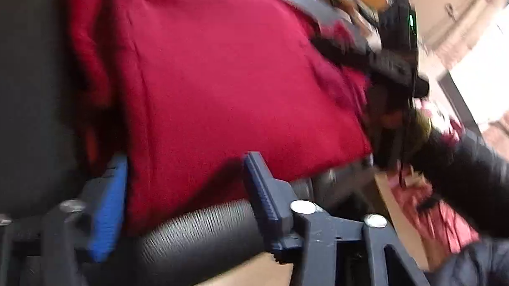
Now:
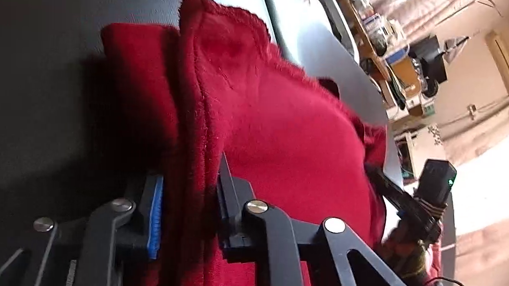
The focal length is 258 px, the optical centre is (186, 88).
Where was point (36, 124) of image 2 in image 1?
[13, 75]
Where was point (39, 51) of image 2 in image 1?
[6, 29]
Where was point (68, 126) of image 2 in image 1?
[39, 71]
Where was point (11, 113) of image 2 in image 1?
out of view
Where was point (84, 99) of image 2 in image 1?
[48, 51]
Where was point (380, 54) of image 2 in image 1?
out of view
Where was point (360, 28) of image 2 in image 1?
out of view
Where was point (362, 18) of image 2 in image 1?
out of view
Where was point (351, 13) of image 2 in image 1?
out of view
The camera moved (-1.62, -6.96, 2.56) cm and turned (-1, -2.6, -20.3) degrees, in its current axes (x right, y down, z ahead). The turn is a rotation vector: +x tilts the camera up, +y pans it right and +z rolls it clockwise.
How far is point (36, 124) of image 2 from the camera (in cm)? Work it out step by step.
In image 1: (13, 75)
Lens distortion: too large to triangulate
Depth by eye ≈ 12.4 cm
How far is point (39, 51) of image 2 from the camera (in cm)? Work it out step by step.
In image 1: (6, 29)
Lens distortion: too large to triangulate
Depth by eye ≈ 14.1 cm
